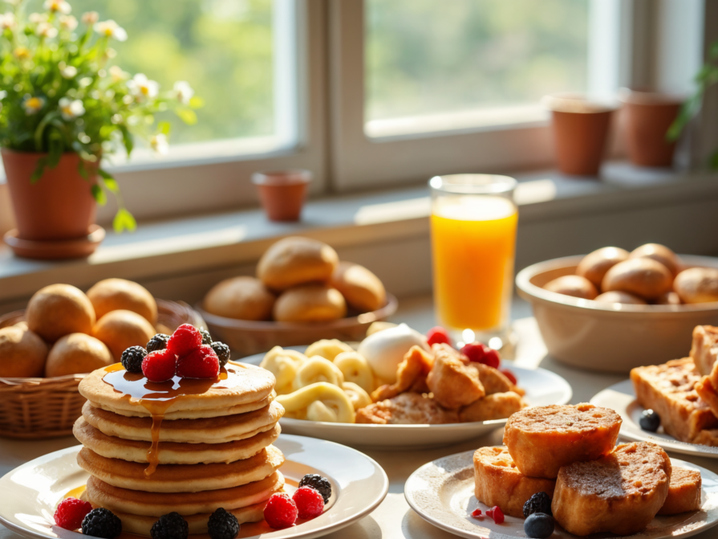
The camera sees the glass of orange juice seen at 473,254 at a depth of 132.3 centimetres.
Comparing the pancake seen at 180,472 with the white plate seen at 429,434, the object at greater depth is the white plate.
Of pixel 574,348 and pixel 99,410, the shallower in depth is pixel 99,410.
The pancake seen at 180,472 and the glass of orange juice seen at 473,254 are 45.7 centimetres apart.
